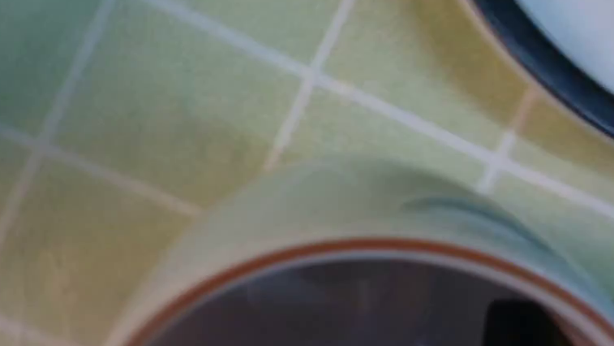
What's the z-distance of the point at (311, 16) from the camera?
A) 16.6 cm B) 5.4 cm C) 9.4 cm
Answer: A
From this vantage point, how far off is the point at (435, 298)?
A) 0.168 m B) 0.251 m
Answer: A
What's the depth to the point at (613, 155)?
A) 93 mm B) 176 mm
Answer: B
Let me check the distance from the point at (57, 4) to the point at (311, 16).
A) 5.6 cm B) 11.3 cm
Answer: A
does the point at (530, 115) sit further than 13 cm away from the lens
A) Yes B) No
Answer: A
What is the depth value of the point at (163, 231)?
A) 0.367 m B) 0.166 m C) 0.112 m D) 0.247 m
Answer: B
